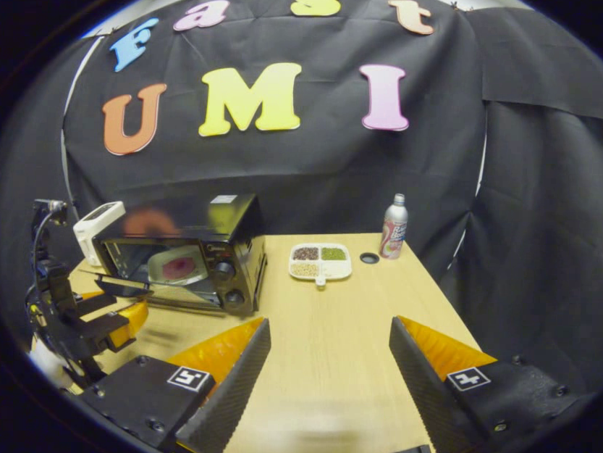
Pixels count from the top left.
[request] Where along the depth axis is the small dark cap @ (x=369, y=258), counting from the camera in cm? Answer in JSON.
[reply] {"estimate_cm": 62.0}
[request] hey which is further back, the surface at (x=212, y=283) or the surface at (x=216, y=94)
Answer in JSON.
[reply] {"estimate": "surface at (x=216, y=94)"}
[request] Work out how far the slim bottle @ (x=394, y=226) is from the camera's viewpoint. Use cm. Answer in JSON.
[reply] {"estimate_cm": 56.7}
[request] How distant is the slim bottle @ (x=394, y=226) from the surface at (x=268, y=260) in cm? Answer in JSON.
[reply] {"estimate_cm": 35.3}
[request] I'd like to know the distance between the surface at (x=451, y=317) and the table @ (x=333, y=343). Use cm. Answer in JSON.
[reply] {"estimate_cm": 25.8}
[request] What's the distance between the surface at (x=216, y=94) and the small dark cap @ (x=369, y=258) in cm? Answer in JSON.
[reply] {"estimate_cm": 77.2}
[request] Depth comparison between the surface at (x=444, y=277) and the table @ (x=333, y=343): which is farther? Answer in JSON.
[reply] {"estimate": "surface at (x=444, y=277)"}
